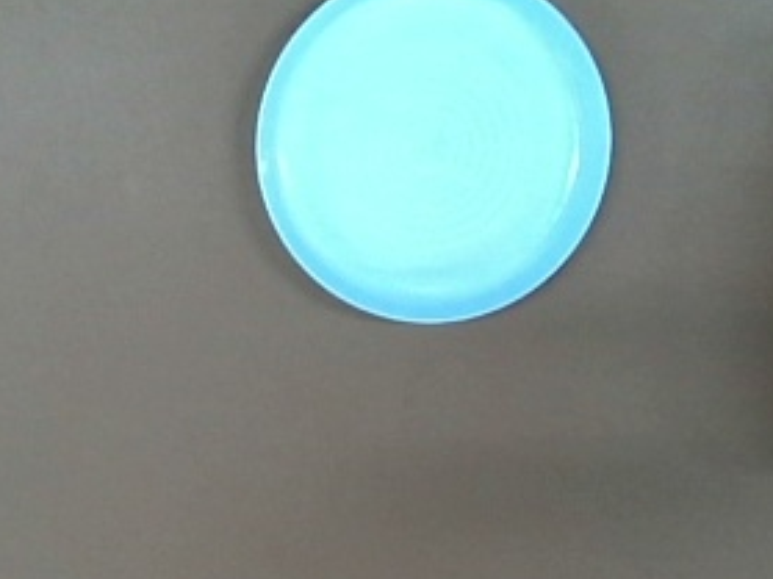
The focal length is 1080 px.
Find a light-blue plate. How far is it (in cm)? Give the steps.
Location: (436, 123)
Edge pixels: (306, 270), (560, 15)
Size in the image = √((560 − 306)² + (270 − 15)²) = 360 px
Real size ≈ 18.5 cm
Depth = focal length × real size ÷ size in the image = 1080 × 18.5 ÷ 360 = 55.5 cm
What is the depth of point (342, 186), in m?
0.580
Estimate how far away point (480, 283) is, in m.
0.584
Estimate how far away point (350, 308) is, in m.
0.597
